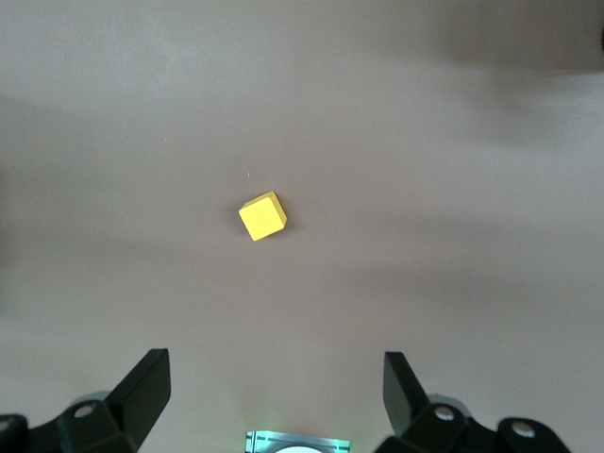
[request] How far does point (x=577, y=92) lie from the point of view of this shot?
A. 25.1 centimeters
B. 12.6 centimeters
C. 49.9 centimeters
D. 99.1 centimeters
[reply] C
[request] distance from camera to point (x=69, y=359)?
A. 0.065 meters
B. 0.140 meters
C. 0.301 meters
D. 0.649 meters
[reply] D
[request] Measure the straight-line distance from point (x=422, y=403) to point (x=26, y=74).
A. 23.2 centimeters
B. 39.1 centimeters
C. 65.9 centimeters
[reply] C
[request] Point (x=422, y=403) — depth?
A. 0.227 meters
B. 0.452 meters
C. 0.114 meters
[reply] C
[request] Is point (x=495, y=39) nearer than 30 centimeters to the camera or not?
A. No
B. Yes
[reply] A
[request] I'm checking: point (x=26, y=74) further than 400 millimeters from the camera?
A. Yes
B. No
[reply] A
